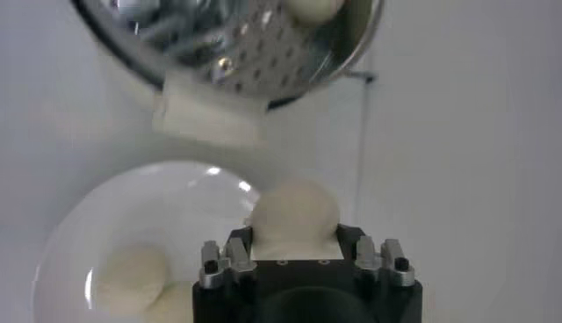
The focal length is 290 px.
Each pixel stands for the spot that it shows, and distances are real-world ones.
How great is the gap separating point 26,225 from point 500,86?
84.7 cm

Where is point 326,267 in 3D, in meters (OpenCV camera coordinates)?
(0.024, 0.055, 0.160)

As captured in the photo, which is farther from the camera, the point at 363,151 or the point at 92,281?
the point at 363,151

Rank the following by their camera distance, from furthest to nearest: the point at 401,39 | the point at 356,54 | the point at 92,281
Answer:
the point at 401,39 > the point at 92,281 > the point at 356,54

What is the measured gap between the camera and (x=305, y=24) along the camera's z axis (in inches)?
13.17

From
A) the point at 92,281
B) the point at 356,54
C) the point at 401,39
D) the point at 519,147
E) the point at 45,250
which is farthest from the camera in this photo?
the point at 519,147

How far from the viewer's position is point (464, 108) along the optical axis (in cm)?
58.5

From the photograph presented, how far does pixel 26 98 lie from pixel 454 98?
27.05 inches

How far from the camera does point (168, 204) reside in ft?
1.288

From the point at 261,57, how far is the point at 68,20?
256 mm

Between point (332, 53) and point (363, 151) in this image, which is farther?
point (363, 151)

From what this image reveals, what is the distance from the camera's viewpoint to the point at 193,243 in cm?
40.8

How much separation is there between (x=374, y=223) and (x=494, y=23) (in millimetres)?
499

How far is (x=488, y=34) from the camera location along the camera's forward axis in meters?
0.601

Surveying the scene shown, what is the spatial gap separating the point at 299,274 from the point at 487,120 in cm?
63.0

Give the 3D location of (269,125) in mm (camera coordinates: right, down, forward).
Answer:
(-23, -68, 470)

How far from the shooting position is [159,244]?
38.8 centimetres

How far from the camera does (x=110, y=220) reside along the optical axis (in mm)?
358

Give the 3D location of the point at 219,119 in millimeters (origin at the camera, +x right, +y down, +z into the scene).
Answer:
(-52, -39, 238)

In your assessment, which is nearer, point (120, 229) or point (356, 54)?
point (356, 54)

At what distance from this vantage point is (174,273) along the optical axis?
39.5 cm

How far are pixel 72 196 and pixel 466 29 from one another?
74.2 cm

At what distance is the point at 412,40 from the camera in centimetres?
55.4
